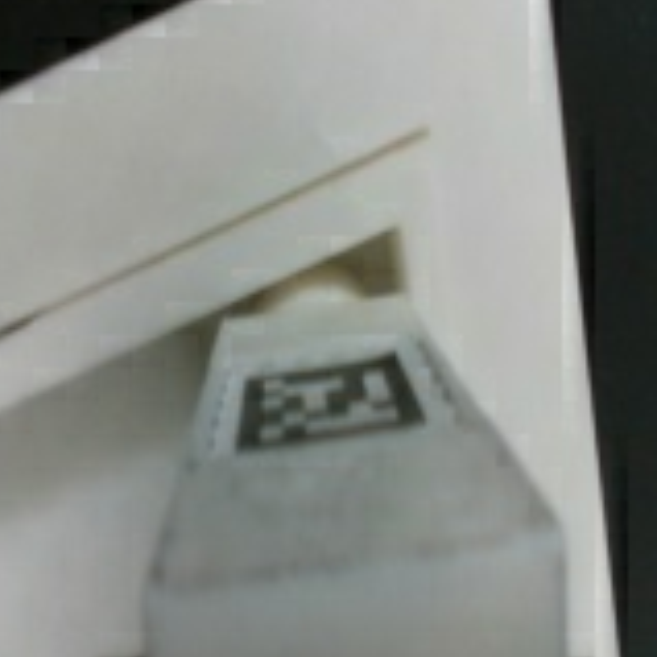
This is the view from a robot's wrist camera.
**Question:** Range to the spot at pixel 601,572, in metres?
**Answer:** 0.115

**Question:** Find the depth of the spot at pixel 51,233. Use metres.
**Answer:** 0.108

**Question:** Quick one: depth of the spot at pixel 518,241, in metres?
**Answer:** 0.109

